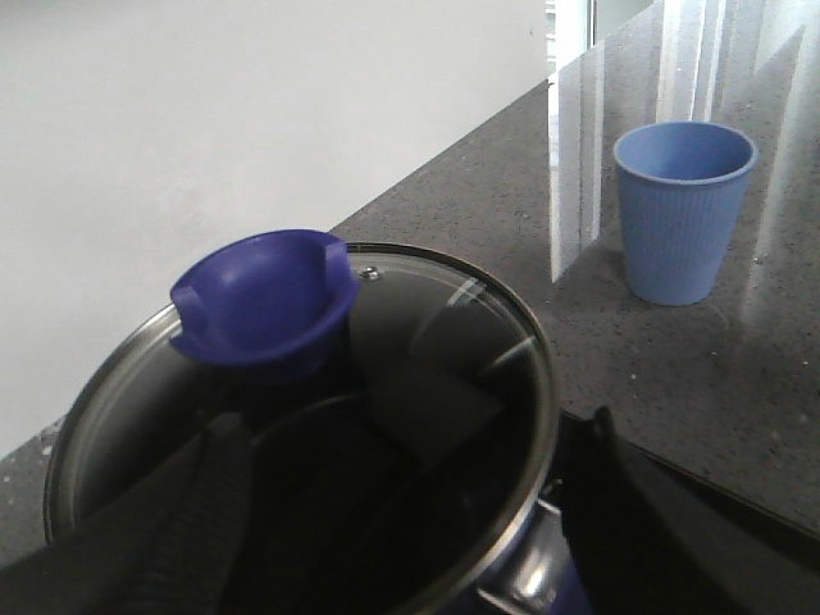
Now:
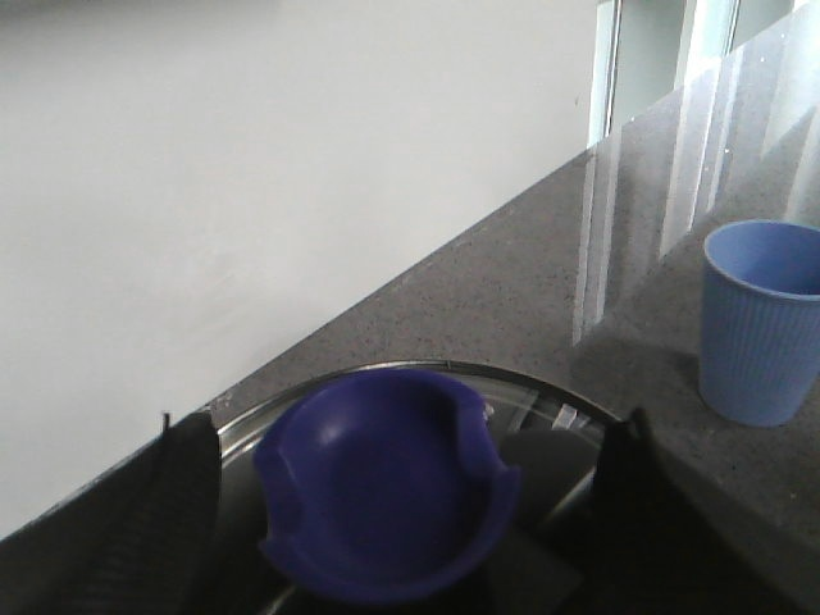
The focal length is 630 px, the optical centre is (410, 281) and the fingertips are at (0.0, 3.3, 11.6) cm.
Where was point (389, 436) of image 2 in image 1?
[277, 276]
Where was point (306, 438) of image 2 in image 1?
[212, 280]
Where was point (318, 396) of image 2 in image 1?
[222, 252]
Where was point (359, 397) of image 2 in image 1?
[255, 251]
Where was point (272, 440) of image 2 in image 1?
[184, 281]
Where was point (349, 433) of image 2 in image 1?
[245, 275]
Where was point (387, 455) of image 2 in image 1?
[274, 288]
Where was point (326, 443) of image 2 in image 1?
[227, 283]
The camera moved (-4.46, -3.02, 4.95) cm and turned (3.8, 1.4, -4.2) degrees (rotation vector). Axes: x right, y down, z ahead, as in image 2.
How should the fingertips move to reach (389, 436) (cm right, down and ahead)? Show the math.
Match in image 1: (277, 276)
Lens distortion: small
Without the rotation = (277, 276) rotated by (-3.8, -1.4, 4.2) degrees = (260, 308)
Shift in x = 260 - 389 = -129 px
Pixels from centre = 260 - 410 = -150 px
Depth = (focal length · move right - pixels from centre · move ahead) / shift = (630 · (-4.46) - (-150) · 4.95) / (-129) = (-2809.8 - (-742.5)) / (-129) = -2067.3 / (-129) = 16.0 cm
Right of the camera = (x - centre x) · depth / focal length = (389 - 410) · 16.0 / 630 = -0.5 cm
Down from the camera = (y - centre y) · depth / focal length = (436 - 281) · 16.0 / 630 = 3.9 cm
From the fingertips = (right, down, depth) - fingertips = (-0.5, 3.9, 16.0) - (0.0, 3.3, 11.6) = (-0.5, 0.6, 4.4) cm
Between the fingers? no
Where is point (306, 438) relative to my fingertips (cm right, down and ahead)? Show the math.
Match in image 1: (212, 280)
Lens distortion: small
Without the rotation = (212, 280) rotated by (-3.8, -1.4, 4.2) degrees = (194, 307)
Shift in y = 307 - 438 = -131 px
Pixels from centre = 307 - 281 = 26 px
Depth = (focal length · move down - pixels from centre · move ahead) / shift = (630 · (-3.02) - 26 · 4.95) / (-131) = (-1902.6 - 128.7) / (-131) = -2031.3 / (-131) = 15.5 cm
Right of the camera = (x - centre x) · depth / focal length = (306 - 410) · 15.5 / 630 = -2.6 cm
Down from the camera = (y - centre y) · depth / focal length = (438 - 281) · 15.5 / 630 = 3.9 cm
From the fingertips = (right, down, depth) - fingertips = (-2.6, 3.9, 15.5) - (0.0, 3.3, 11.6) = (-2.6, 0.6, 3.9) cm
Between the fingers? no
